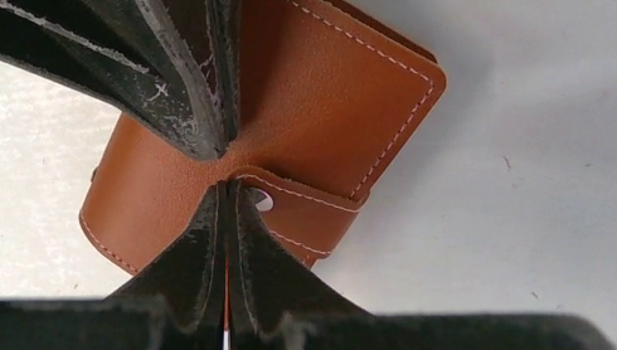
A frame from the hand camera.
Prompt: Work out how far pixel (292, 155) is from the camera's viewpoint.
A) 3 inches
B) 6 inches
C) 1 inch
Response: B)

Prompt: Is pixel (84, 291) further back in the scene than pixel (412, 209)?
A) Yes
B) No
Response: A)

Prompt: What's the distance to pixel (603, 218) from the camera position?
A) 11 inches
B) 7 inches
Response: B)

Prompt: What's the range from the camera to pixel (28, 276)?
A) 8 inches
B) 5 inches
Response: A)

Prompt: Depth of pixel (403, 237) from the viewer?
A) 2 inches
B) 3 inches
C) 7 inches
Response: C)

